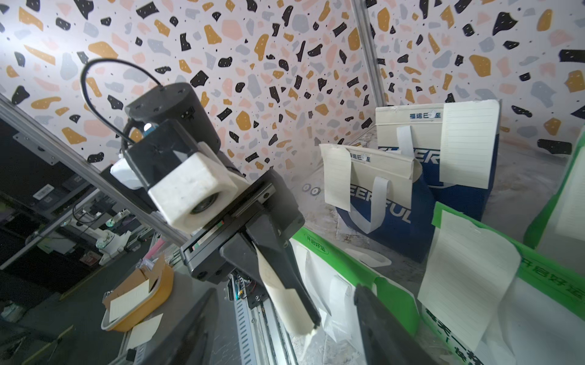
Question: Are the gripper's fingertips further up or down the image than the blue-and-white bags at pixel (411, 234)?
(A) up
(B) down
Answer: B

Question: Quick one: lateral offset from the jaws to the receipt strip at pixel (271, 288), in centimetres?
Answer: left by 1.2 centimetres

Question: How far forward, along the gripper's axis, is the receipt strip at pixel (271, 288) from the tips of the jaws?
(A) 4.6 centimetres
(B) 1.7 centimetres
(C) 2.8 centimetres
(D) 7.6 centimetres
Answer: C

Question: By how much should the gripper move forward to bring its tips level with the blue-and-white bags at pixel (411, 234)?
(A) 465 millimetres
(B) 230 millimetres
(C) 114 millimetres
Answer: B

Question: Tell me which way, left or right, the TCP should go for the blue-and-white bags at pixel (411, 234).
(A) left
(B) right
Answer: B

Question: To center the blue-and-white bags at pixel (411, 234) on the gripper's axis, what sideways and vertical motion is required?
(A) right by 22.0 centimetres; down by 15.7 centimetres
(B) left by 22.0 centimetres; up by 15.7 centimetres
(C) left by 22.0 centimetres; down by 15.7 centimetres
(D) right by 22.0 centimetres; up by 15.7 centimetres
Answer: A

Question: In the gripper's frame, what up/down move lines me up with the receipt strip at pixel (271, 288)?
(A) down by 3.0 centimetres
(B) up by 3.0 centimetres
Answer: A

